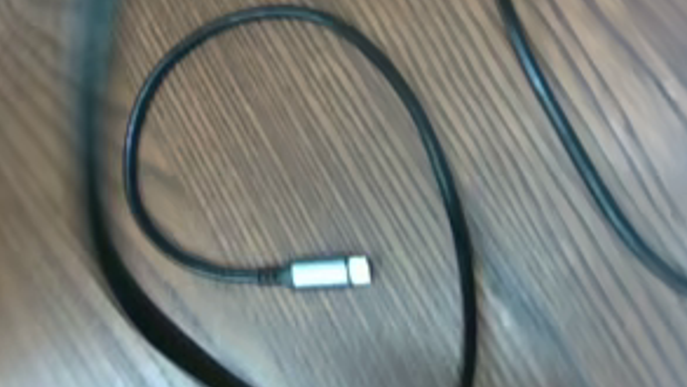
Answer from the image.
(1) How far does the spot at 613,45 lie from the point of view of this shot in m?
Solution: About 0.257 m.
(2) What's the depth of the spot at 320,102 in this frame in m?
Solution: Maybe 0.284 m.
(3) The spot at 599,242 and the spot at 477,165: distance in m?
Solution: They're about 0.046 m apart.
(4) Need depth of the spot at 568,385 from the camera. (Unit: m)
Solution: Somewhere near 0.248 m.
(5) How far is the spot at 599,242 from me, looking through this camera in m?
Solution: Roughly 0.251 m from the viewpoint.
